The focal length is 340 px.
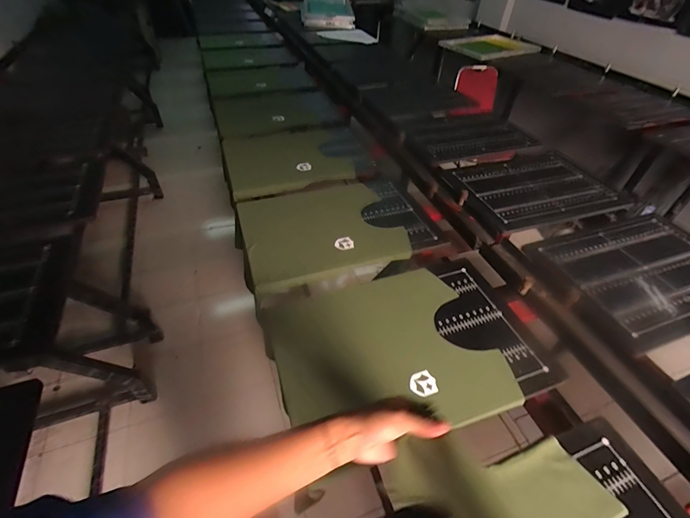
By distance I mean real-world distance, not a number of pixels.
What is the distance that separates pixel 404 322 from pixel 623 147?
175.8 cm

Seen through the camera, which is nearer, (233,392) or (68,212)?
(68,212)

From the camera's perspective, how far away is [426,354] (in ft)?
3.28

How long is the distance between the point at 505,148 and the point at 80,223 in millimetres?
1591

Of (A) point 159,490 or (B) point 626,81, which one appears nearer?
(A) point 159,490

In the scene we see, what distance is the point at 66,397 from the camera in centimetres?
133.0

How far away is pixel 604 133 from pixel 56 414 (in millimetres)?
3271

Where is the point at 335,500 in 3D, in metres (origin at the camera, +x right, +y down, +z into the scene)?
(-0.032, 0.811, 1.141)

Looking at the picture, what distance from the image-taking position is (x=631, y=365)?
30.28 inches

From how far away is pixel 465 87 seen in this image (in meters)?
2.19

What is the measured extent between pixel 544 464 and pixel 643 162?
2208 millimetres

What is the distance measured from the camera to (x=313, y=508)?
1.13m

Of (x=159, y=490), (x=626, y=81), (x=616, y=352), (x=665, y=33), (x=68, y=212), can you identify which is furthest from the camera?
(x=626, y=81)

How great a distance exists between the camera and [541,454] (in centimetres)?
61.4

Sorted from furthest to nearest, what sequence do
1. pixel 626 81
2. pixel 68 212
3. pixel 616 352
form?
pixel 626 81
pixel 68 212
pixel 616 352

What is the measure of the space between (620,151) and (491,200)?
1.28 metres

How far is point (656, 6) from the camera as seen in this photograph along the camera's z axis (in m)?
1.82

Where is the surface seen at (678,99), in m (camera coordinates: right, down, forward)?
(1.829, -0.873, 1.862)

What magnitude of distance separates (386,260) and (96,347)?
134.7 centimetres

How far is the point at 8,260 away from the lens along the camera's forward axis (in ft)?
2.82

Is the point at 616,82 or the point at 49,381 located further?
the point at 616,82

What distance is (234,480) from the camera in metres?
0.38

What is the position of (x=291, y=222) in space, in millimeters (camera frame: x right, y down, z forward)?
(-177, -119, 1117)
